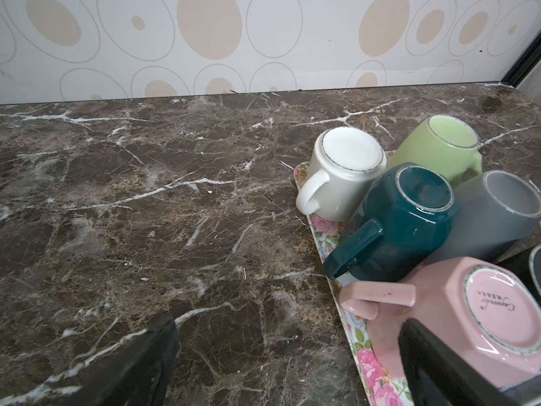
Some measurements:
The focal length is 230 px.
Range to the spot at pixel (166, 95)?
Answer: 46.7 cm
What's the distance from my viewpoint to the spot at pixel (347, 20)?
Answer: 42.4 cm
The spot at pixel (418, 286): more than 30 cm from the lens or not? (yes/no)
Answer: no
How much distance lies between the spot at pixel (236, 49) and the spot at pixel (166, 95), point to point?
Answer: 16.2 cm
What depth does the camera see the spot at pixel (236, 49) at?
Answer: 43.1 cm
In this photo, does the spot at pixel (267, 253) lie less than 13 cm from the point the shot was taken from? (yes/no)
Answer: no
